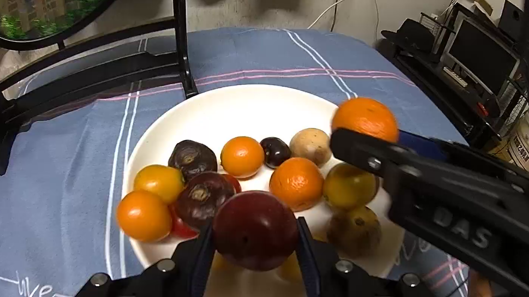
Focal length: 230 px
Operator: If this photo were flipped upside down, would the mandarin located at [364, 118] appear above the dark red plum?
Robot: no
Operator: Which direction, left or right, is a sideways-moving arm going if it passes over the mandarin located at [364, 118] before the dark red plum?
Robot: left
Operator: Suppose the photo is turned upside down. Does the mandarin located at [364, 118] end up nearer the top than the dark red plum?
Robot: no
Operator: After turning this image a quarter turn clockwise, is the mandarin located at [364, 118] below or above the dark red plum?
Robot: below
